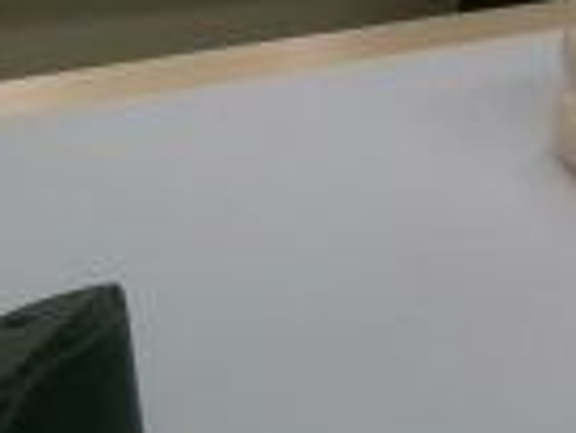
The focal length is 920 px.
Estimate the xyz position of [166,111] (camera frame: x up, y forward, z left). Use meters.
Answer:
(0.049, 0.455, 0.054)

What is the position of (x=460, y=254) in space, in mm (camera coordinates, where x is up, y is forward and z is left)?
(-14, 341, -66)

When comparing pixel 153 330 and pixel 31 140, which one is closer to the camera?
pixel 153 330

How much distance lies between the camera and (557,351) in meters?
0.286

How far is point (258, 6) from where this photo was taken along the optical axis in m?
1.772

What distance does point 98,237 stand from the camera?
354 millimetres

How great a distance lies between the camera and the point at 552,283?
1.052 ft

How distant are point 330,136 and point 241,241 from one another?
100 millimetres

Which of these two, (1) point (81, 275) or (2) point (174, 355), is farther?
(1) point (81, 275)

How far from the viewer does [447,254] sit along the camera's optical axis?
0.341 m

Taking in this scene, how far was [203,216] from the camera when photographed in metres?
0.366

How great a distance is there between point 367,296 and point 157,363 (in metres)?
0.074

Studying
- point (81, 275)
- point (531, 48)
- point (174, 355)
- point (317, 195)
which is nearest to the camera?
point (174, 355)

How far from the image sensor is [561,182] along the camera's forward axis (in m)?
0.392

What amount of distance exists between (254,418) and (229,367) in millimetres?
25

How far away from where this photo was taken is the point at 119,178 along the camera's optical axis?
394mm

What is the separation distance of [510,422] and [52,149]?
24.5cm

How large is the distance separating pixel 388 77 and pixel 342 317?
227 mm

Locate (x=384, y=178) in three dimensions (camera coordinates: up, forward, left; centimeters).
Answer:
(1.6, 39.5, -4.3)

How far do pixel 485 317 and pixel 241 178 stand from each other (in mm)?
133

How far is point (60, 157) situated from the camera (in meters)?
0.412

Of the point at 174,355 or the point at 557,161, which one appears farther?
the point at 557,161

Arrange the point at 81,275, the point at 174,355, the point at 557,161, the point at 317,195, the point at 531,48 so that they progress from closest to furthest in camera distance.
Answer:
the point at 174,355 < the point at 81,275 < the point at 317,195 < the point at 557,161 < the point at 531,48
